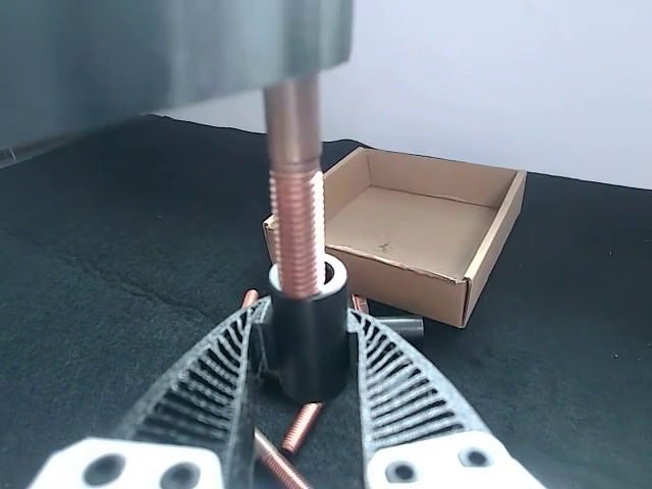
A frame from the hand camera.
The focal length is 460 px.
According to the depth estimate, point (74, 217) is 432 millimeters from the camera.
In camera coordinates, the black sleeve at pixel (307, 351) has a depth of 115 millimeters.
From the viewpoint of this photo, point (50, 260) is 376 millimeters away.
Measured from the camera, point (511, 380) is 250 millimeters away.
